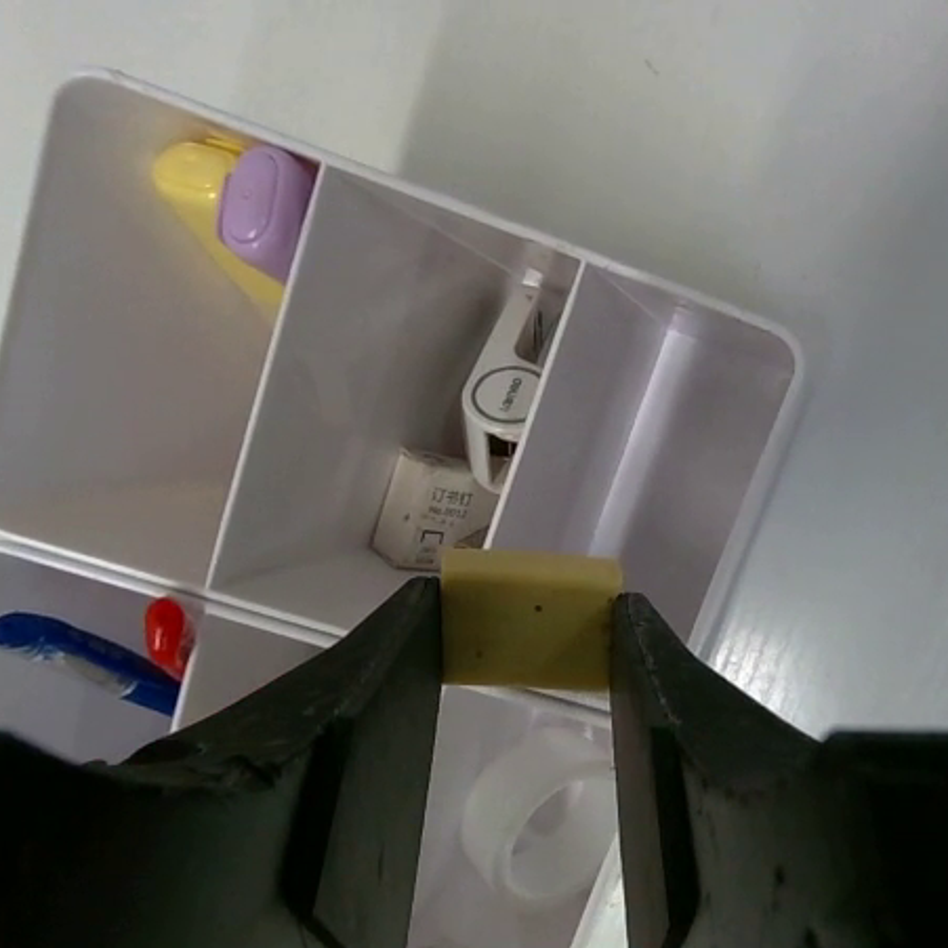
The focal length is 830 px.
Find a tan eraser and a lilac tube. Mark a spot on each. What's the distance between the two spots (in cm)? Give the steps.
Tan eraser: pixel (530, 619), depth ≈ 14.5 cm
Lilac tube: pixel (265, 207), depth ≈ 16.0 cm
Difference in the image plane ≈ 9.4 cm
Depth difference = 16.0 - 14.5 = 1.5 cm
Total distance = sqrt(difference in the image plane^2 + depth difference^2) = sqrt(9.4^2 + 1.5^2) = 9.5 cm
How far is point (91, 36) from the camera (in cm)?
31.6
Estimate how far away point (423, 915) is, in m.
0.239
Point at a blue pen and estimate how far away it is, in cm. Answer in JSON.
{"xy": [72, 640], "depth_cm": 17.8}
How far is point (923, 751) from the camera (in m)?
0.033
